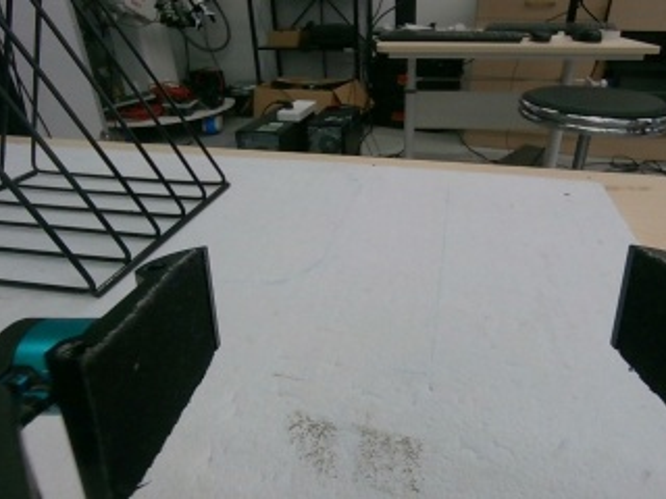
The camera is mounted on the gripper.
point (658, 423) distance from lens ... 16.3 cm
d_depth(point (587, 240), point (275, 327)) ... 6.0 cm
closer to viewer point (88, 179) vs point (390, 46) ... point (88, 179)
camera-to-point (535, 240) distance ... 28.9 cm
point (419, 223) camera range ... 31.5 cm
